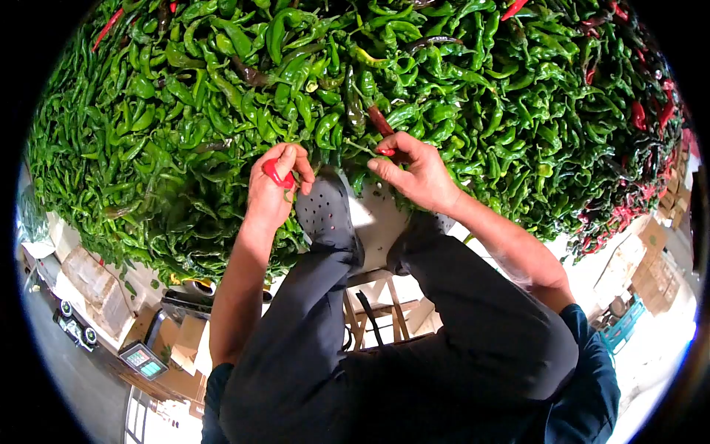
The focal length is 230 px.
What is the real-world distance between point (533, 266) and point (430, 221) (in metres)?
0.253

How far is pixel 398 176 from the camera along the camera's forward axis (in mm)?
281

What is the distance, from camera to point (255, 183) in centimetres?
27.8

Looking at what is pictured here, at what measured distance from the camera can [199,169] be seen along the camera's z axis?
35.5 centimetres

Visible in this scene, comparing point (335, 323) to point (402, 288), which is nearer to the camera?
point (335, 323)

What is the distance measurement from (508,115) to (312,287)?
1.559 feet

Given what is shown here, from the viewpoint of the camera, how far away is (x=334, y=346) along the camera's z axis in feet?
0.784

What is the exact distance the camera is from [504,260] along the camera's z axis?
0.291 metres

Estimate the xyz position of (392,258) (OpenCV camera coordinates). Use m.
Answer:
(0.078, 0.087, 0.562)

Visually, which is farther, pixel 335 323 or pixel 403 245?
pixel 403 245

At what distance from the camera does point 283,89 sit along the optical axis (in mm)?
278

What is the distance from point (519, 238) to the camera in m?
0.274

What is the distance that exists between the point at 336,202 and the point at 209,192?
0.279 metres

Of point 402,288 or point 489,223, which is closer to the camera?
point 489,223

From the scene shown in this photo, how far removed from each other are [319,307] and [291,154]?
209 millimetres

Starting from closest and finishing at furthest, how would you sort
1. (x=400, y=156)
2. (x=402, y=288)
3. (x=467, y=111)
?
(x=400, y=156)
(x=467, y=111)
(x=402, y=288)

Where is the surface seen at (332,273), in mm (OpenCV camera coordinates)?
(-45, 76, 346)

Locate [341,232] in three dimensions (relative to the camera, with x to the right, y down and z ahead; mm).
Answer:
(-42, 17, 472)

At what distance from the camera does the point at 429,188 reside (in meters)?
0.275

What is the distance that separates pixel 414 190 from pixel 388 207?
248mm

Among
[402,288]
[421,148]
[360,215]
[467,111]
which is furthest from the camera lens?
[402,288]

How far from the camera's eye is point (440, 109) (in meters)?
0.358

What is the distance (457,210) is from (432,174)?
62mm
